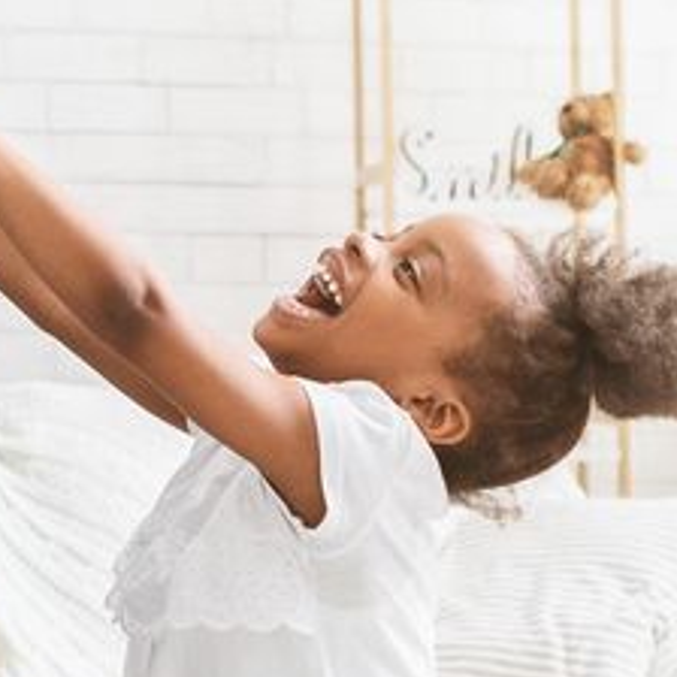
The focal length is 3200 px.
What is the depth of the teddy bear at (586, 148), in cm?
450.8
